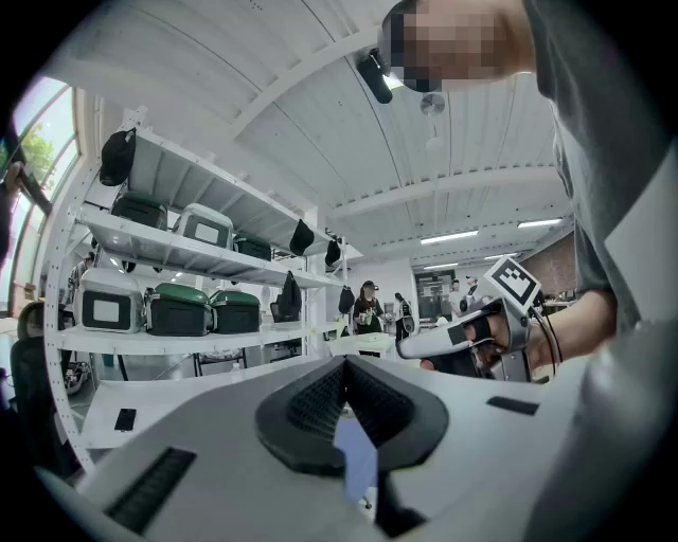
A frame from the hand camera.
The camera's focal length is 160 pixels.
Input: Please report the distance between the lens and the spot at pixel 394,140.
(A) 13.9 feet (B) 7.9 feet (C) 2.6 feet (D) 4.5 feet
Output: D
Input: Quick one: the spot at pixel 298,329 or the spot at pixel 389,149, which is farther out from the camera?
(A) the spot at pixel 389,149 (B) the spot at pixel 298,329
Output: A
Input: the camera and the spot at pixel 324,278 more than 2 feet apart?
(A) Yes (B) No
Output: A
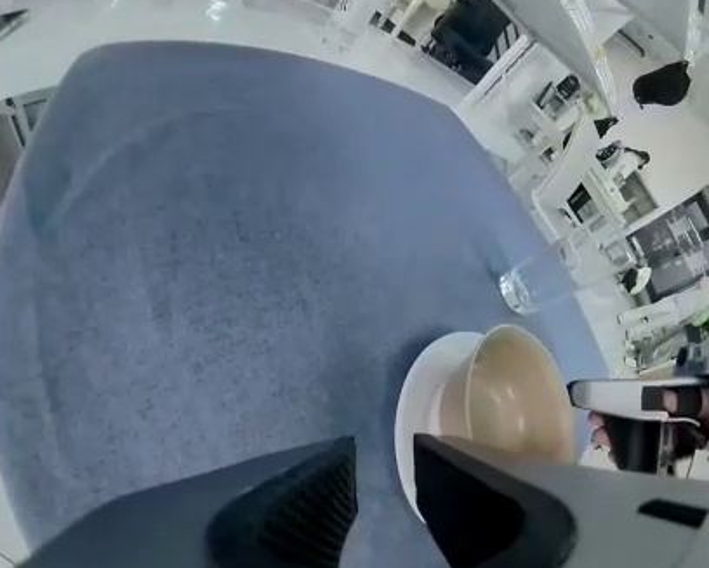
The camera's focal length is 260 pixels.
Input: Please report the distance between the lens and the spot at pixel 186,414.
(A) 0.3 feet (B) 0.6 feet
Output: A
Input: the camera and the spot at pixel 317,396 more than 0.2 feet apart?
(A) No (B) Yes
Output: B
